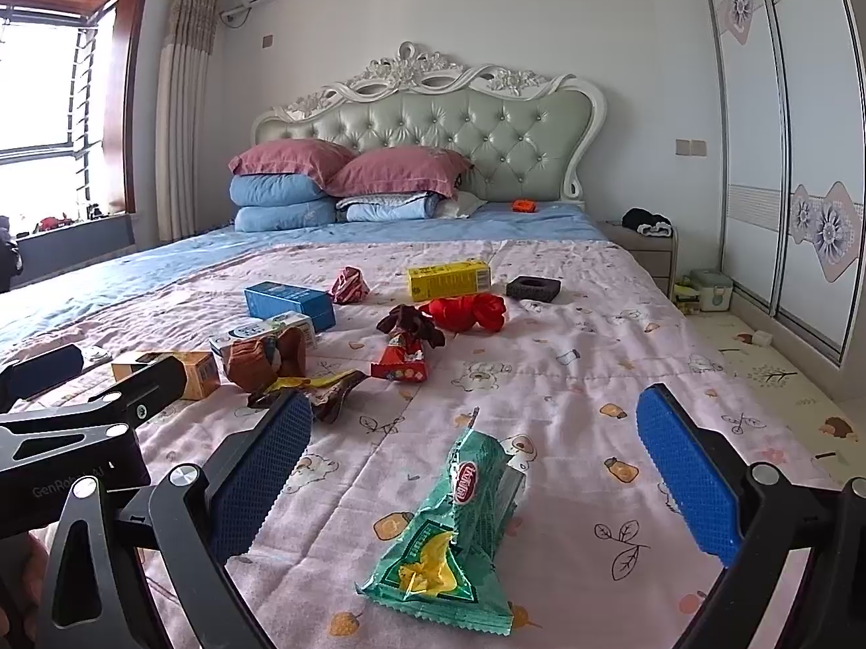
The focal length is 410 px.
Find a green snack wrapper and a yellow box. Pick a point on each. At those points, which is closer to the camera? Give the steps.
Green snack wrapper: pixel (435, 573), depth ≈ 13.8 cm
Yellow box: pixel (458, 278), depth ≈ 59.5 cm
Comparison: 13.8 < 59.5
Closer: green snack wrapper
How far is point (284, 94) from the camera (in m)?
2.268
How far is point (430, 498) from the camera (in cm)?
17.6
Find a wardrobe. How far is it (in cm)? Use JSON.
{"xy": [792, 92], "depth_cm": 121.8}
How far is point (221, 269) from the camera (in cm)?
87.3
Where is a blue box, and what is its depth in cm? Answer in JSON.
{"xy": [267, 299], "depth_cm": 51.5}
